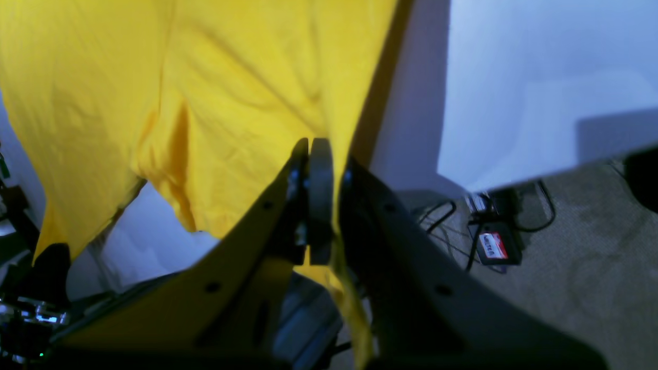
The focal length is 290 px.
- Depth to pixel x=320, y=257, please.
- It's about 100 mm away.
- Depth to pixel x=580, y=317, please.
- It's about 788 mm away.
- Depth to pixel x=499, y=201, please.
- It's about 768 mm away.
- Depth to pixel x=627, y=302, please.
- It's about 717 mm away.
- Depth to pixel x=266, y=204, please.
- It's about 83 mm away.
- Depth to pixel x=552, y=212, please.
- It's about 738 mm away.
